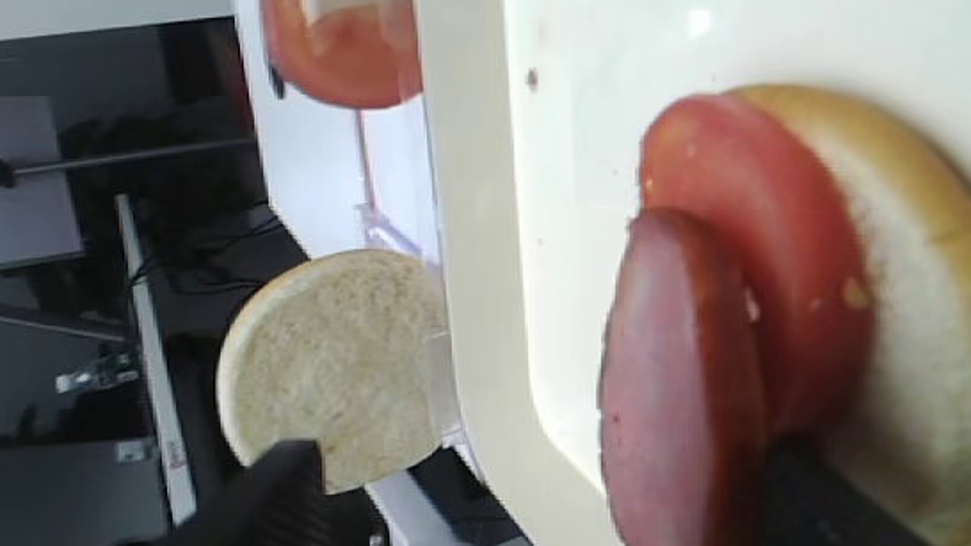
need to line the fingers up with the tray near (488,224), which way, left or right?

Going by the photo, left.

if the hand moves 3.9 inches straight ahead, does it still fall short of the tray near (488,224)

Yes

